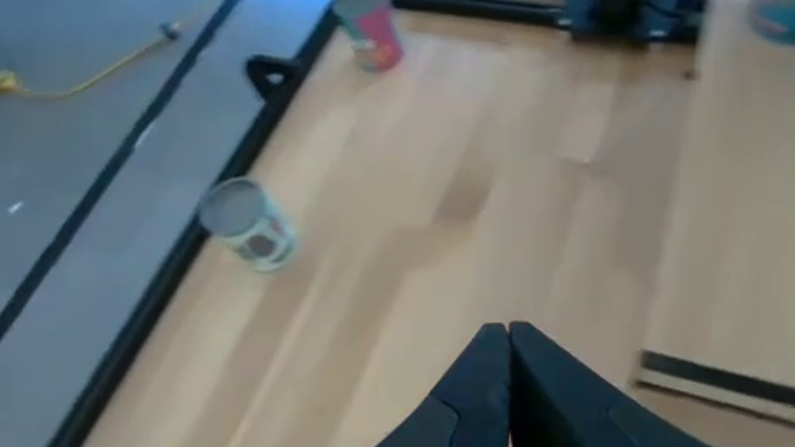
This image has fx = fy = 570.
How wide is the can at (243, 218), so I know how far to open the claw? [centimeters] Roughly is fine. roughly 6 centimeters
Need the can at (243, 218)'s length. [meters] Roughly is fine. roughly 0.10 meters
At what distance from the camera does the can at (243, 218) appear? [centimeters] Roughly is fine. roughly 55 centimeters
